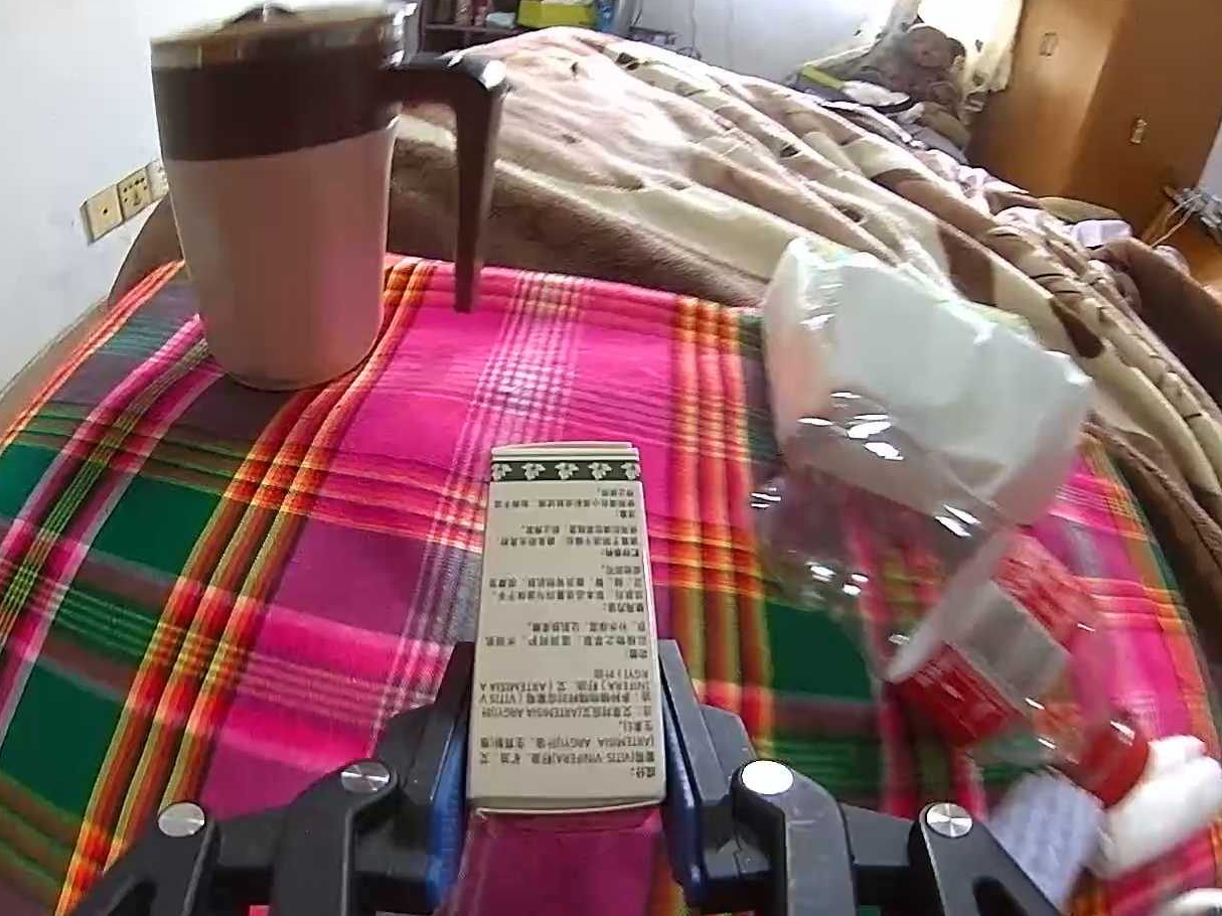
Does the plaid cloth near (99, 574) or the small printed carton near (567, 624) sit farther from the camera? plaid cloth
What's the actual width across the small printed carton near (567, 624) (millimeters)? 30
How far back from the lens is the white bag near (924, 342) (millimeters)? 191
